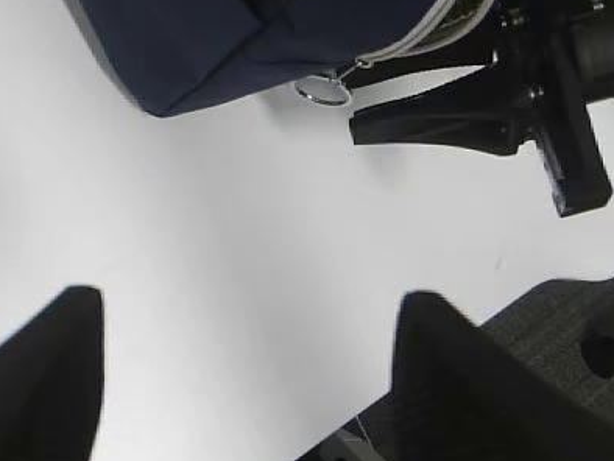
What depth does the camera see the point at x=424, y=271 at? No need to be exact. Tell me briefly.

42cm from the camera.

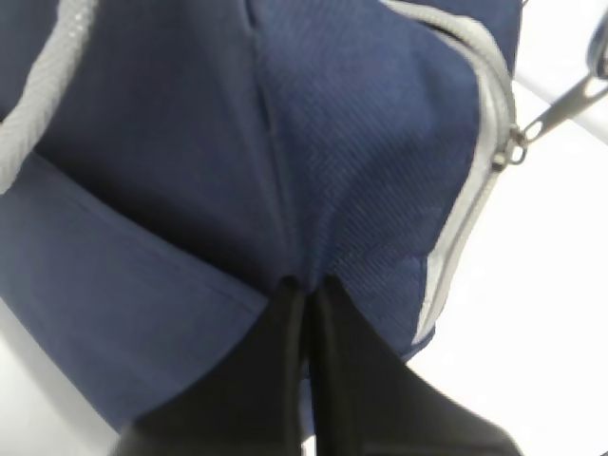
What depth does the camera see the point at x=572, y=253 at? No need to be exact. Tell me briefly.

43cm from the camera.

